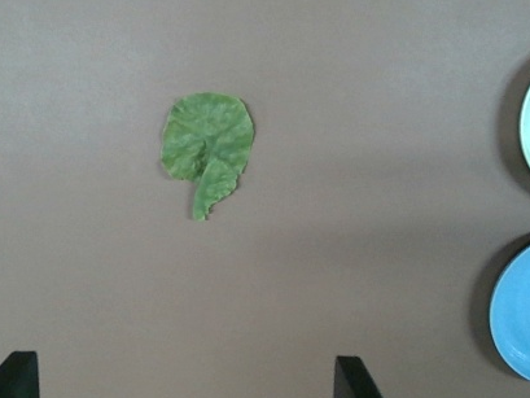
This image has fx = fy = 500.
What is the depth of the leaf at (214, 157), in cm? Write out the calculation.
True size ~ 9.8 cm
Opposite edges: (164, 145), (245, 165)
Size in the image = sqrt((245 - 164)**2 + (165 - 145)**2) = 83 px
Distance from the camera = focal length * true size / size in the image = 500 * 9.8 / 83 = 59.0 cm
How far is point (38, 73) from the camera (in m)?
0.58
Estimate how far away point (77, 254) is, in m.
0.61
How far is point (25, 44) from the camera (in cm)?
57.3
